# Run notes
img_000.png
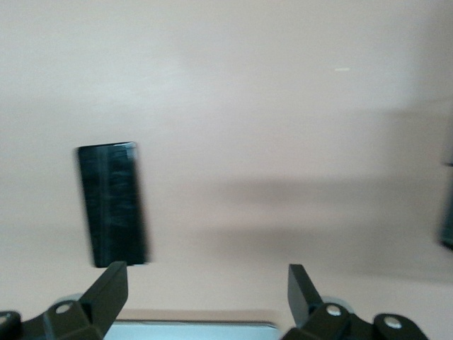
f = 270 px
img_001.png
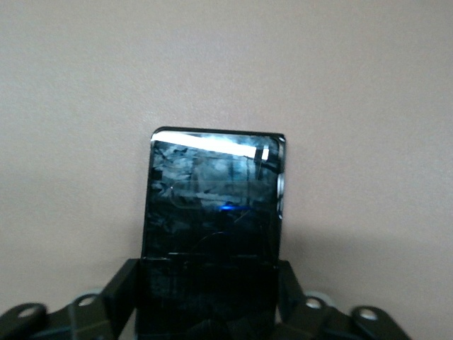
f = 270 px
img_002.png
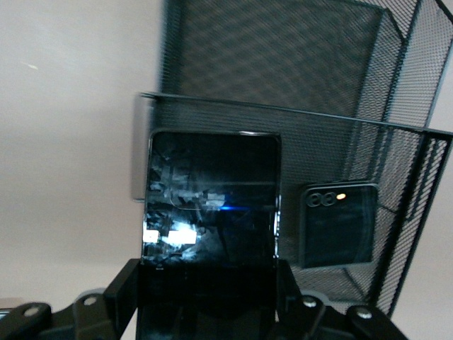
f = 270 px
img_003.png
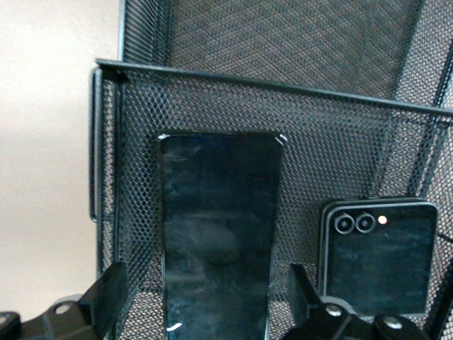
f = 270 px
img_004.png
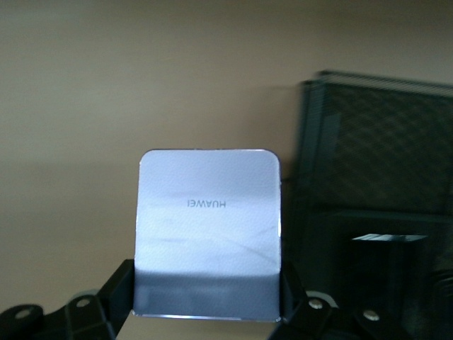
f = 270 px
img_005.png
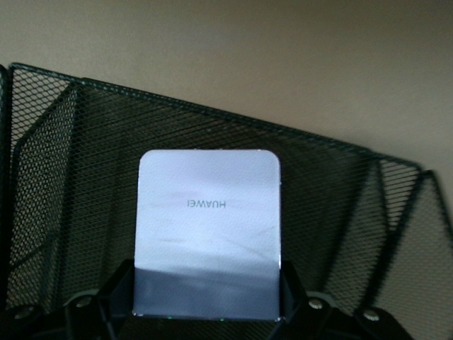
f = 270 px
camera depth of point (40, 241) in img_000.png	36.0 cm.
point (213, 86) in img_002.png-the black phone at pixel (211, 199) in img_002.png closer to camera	The black phone at pixel (211, 199) in img_002.png.
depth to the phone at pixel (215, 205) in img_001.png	14.2 cm.
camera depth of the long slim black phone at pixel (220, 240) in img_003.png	16.6 cm.
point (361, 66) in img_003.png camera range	28.1 cm.
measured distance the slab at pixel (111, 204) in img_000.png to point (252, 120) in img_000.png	20.8 cm.
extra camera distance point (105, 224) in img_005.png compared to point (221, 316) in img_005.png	10.3 cm.
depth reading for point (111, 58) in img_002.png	31.8 cm.
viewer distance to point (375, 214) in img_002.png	25.3 cm.
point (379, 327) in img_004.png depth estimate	9.4 cm.
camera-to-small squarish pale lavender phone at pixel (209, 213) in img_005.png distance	14.6 cm.
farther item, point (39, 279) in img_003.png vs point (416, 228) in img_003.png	Point (39, 279) in img_003.png.
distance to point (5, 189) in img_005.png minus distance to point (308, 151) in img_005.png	-6.3 cm.
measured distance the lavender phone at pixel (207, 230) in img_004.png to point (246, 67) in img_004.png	28.0 cm.
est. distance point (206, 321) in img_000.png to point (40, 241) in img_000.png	24.7 cm.
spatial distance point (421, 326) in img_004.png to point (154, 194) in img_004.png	47.9 cm.
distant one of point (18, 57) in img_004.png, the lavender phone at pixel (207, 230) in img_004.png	Point (18, 57) in img_004.png.
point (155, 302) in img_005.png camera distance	13.7 cm.
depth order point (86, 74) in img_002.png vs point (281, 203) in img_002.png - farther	Point (86, 74) in img_002.png.
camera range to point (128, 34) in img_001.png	16.1 cm.
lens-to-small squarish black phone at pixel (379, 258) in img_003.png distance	17.7 cm.
